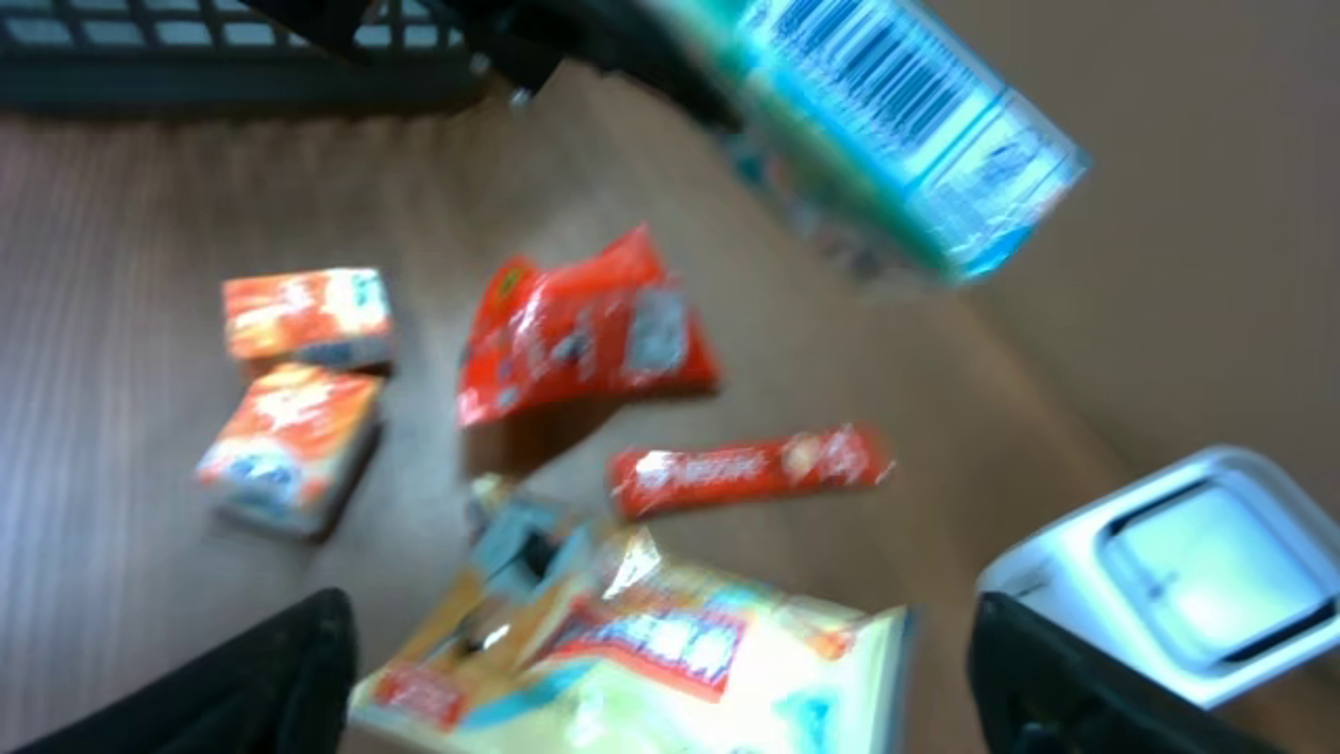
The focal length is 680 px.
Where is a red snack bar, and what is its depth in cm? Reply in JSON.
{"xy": [662, 480], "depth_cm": 34.7}
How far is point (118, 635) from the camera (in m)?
0.269
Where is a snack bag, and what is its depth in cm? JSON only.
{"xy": [589, 331], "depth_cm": 34.4}
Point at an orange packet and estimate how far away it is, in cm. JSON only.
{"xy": [308, 317], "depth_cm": 34.0}
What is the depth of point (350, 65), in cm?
47.1
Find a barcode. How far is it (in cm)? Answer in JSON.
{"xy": [859, 45], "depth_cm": 9.0}
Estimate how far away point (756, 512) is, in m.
0.360
